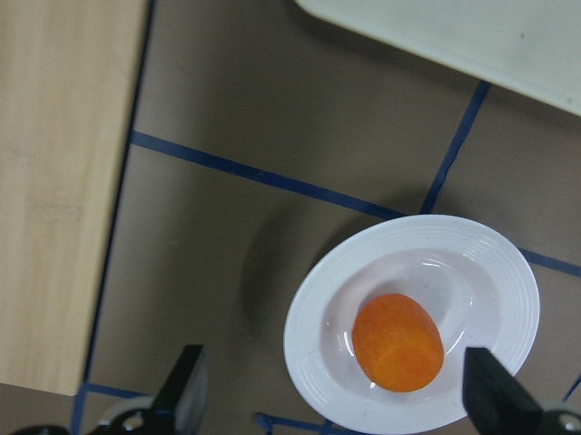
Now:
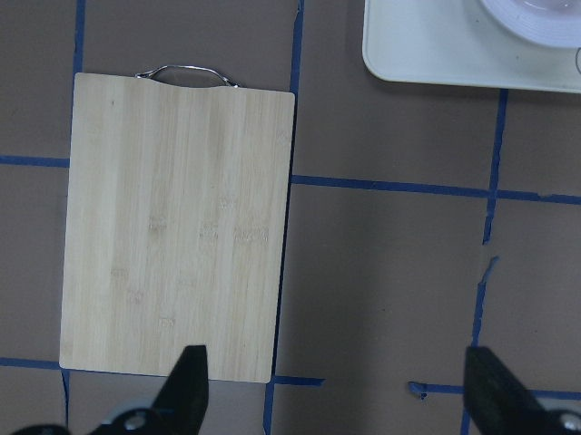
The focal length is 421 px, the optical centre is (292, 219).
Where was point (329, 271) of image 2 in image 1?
[173, 278]
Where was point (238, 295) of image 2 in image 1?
[29, 289]
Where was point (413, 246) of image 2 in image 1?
[295, 267]
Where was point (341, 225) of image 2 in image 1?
[200, 221]
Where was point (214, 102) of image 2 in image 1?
out of view
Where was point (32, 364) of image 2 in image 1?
out of view
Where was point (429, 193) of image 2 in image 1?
[335, 204]
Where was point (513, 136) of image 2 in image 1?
[473, 151]
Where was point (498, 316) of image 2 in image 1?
hidden
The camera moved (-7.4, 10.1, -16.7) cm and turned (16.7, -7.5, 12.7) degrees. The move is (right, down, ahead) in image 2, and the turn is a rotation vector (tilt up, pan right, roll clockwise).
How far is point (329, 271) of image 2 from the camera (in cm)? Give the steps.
In image 1: (173, 278)
Lens distortion: small
With the camera's turn undone = (173, 278) rotated by (-16.7, 7.5, -12.7) degrees = (253, 429)
Disparity in y = 429 - 271 = 158 px
Pixels from centre = 429 - 219 = 210 px
Depth = (focal length * move down - pixels from centre * move ahead) / disparity = (421 * 10.1 - 210 * (-16.7)) / 158 = (4252.1 - (-3507)) / 158 = 7759.1 / 158 = 49.1 cm
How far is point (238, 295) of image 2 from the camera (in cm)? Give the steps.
In image 1: (29, 289)
Lens distortion: small
With the camera's turn undone = (29, 289) rotated by (-16.7, 7.5, -12.7) degrees = (111, 470)
Disparity in y = 470 - 295 = 175 px
Pixels from centre = 470 - 219 = 251 px
Depth = (focal length * move down - pixels from centre * move ahead) / disparity = (421 * 10.1 - 251 * (-16.7)) / 175 = (4252.1 - (-4191.7)) / 175 = 8443.8 / 175 = 48.3 cm
